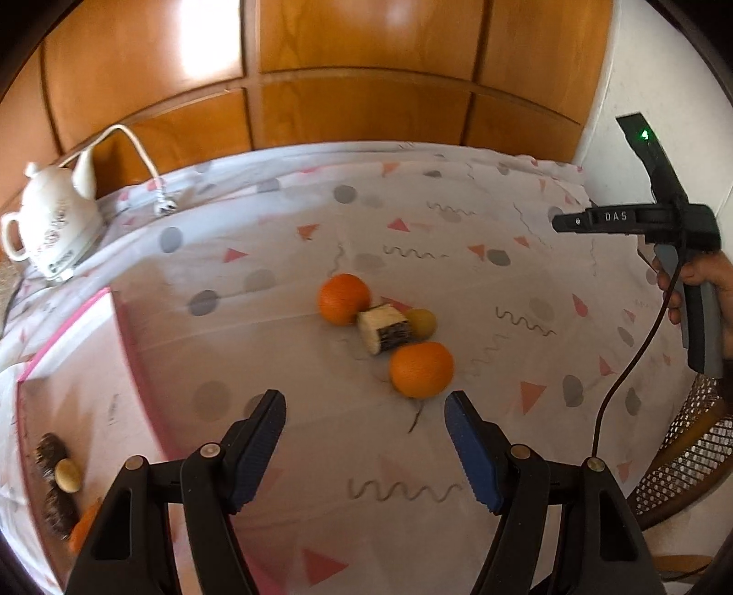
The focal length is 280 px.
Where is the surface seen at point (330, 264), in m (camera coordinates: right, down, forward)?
(-0.032, -0.051, 0.259)

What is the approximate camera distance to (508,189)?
381 mm

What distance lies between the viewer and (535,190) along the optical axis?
396 millimetres

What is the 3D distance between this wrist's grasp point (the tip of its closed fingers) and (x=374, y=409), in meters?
0.05

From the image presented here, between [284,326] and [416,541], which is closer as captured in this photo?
[416,541]

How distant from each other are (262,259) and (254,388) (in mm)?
132

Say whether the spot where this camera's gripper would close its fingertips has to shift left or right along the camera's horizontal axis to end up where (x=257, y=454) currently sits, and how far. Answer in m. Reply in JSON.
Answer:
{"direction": "left", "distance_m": 0.033}

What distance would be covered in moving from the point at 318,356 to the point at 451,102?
19.30 inches

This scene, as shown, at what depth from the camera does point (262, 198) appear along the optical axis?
0.973 feet

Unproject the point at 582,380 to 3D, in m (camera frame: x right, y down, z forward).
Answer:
(0.196, 0.055, 0.193)

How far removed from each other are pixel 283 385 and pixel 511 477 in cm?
15.4

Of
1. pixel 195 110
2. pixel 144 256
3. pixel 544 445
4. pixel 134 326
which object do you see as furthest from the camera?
pixel 195 110

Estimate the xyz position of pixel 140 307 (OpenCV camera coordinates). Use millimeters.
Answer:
(-216, -11, 209)

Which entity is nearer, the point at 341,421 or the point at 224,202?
the point at 341,421

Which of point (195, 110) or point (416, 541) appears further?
point (195, 110)

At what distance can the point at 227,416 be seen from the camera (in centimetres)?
16.3

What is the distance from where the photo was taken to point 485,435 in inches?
3.14

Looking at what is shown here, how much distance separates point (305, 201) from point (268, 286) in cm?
13.9

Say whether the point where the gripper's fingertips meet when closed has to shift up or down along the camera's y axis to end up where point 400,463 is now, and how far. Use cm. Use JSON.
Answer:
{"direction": "down", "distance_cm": 5.3}

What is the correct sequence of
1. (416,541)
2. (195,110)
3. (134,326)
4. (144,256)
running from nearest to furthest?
(416,541)
(134,326)
(144,256)
(195,110)

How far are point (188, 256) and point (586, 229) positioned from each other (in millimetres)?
390

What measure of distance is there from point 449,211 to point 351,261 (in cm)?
16.8

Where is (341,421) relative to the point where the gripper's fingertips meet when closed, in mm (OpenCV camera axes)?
(-14, 30, 39)

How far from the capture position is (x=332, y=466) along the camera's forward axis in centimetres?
15.1

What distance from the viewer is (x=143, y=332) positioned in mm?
194

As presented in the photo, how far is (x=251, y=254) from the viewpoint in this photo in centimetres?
26.0

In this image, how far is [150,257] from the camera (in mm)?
246
